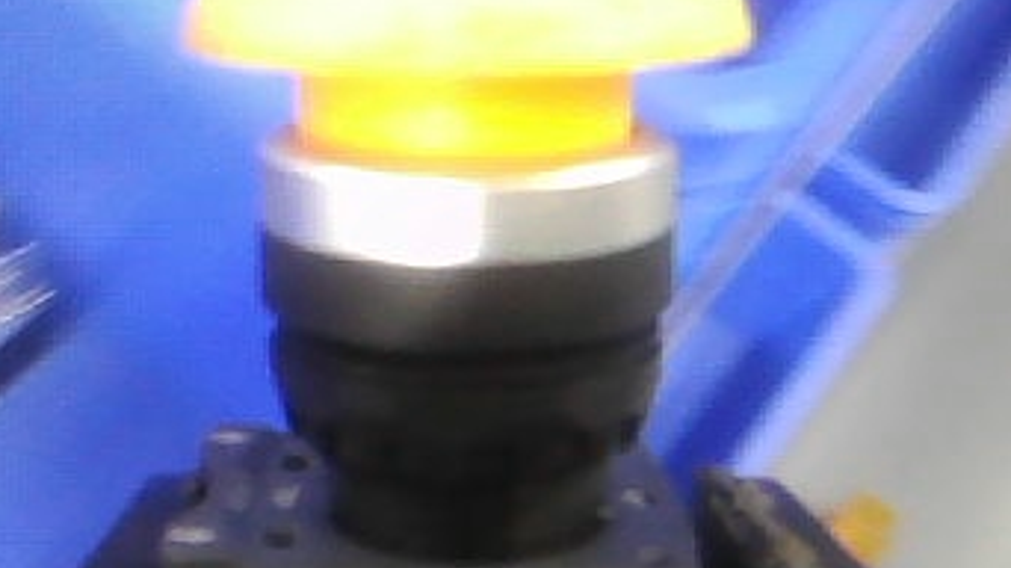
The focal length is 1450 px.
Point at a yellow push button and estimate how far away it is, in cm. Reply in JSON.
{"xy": [433, 60], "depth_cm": 8.4}
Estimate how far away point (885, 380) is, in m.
1.03
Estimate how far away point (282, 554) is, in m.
0.10
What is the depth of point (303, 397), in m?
0.10
